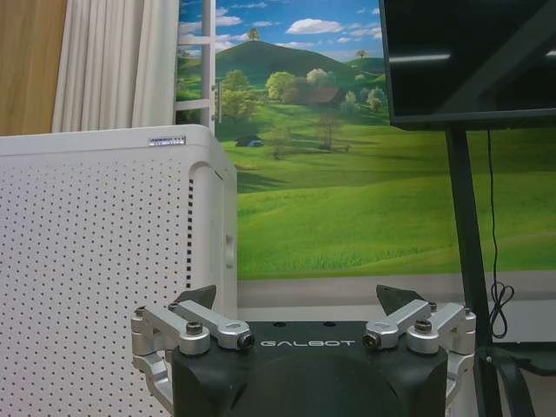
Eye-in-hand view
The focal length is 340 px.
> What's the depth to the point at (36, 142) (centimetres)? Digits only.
64.4
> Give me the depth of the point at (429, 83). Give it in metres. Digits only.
0.863
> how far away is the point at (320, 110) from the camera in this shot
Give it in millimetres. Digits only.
1161
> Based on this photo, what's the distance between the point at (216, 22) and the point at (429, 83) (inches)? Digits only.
32.7
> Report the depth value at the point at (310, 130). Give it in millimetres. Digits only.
1152
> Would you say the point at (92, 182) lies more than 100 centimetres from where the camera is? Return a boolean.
false
